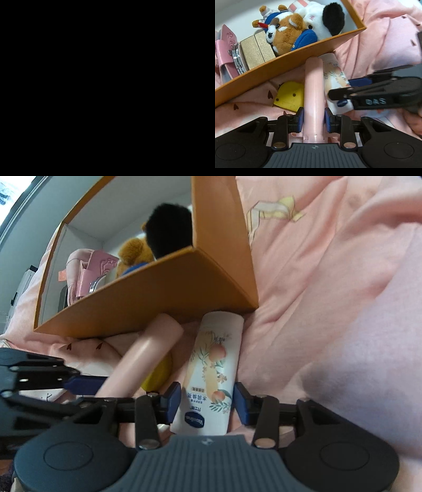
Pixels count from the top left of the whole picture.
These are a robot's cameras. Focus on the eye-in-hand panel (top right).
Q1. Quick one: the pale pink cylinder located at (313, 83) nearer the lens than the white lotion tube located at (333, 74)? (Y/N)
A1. Y.

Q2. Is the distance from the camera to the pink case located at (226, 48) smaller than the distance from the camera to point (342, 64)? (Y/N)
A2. Y.

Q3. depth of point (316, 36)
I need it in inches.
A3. 6.3 in.

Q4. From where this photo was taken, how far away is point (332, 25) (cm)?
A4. 15.3 cm.

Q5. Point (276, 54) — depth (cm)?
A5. 16.3 cm.

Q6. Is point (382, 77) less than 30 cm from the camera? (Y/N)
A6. Y.

